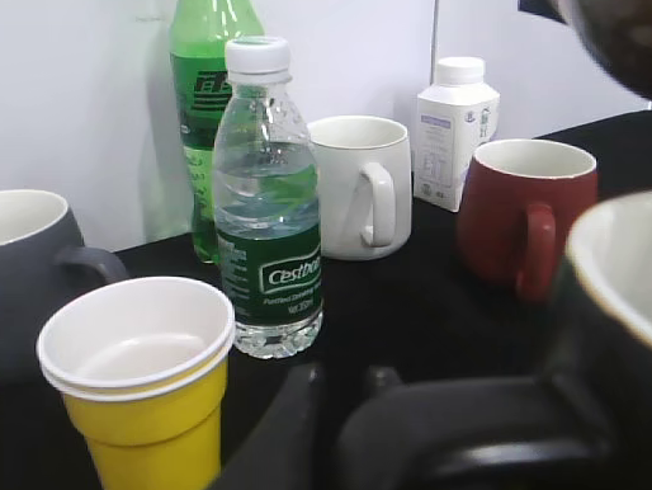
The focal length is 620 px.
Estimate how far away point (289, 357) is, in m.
0.358
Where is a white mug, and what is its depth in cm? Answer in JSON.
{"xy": [359, 182], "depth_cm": 43.7}
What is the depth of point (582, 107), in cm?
75.5
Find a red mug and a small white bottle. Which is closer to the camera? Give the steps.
Red mug: at (525, 208), depth ≈ 39.4 cm
Small white bottle: at (457, 132), depth ≈ 53.6 cm
Compare the depths: 39.4 < 53.6
Answer: red mug
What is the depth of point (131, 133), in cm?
45.4
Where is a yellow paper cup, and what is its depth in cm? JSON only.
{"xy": [145, 392], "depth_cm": 22.0}
